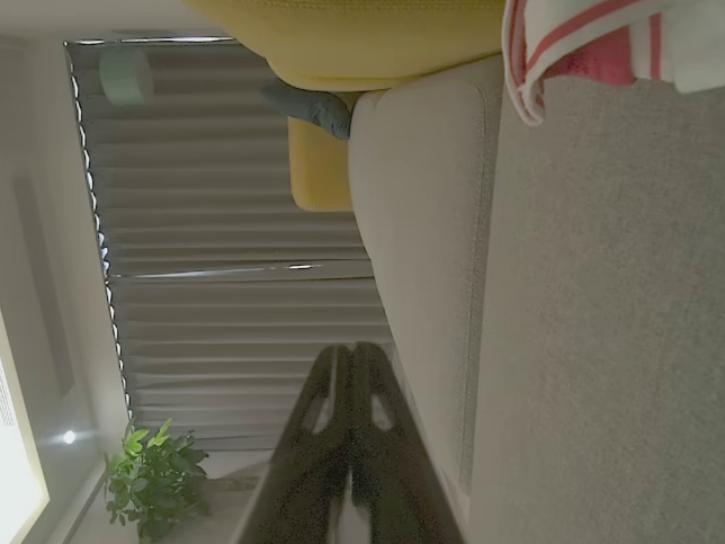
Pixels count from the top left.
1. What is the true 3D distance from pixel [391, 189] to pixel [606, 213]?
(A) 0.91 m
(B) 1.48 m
(A)
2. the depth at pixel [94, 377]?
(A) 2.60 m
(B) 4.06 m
(B)
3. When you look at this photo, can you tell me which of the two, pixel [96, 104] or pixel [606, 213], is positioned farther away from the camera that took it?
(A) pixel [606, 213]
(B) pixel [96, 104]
(B)
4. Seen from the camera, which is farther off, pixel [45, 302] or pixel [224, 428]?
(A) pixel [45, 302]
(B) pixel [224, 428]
(B)
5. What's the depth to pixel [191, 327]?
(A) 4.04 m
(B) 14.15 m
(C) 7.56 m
(A)
